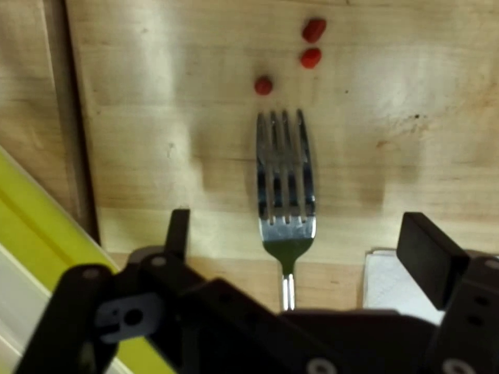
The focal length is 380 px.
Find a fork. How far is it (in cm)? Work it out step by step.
Position in the image: (287, 221)
Opposite edges: (259, 212), (314, 208)
Size in pixels = sqrt((314 - 259)**2 + (212 - 208)**2) = 55 px
Actual size ~ 2.6 cm
Distance from the camera = focal length * actual size / size in pixels = 380 * 2.6 / 55 = 18.0 cm
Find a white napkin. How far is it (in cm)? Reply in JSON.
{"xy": [391, 292], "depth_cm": 19.9}
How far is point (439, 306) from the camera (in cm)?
13.3
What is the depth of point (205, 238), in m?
0.200
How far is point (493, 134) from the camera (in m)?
0.166
